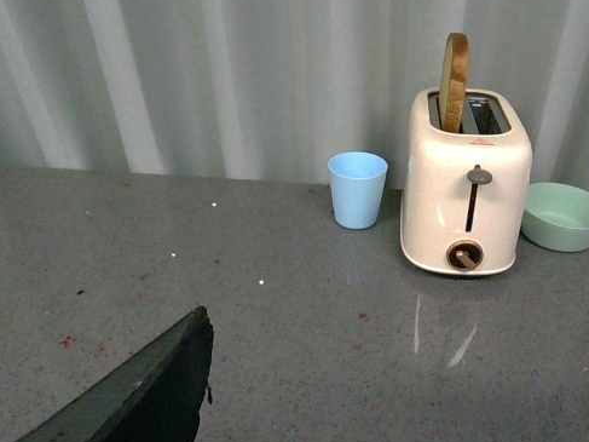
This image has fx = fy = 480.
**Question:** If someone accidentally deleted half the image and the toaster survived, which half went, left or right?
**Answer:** left

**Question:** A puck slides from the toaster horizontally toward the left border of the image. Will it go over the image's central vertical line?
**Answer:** yes

